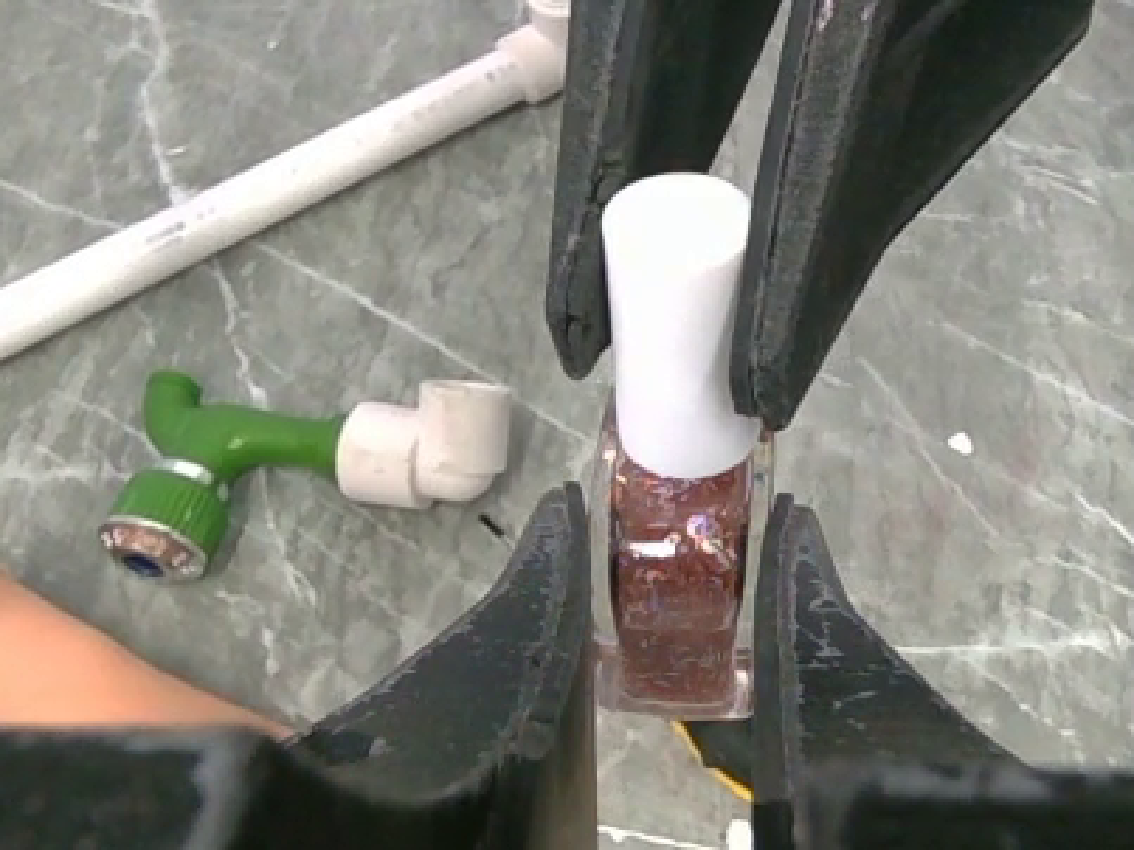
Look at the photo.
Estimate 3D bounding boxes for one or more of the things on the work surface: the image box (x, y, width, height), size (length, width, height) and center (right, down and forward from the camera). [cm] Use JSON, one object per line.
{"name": "green faucet", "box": [98, 369, 414, 214], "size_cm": [14.8, 8.2, 4.6], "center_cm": [-9.6, 2.3, 46.8]}

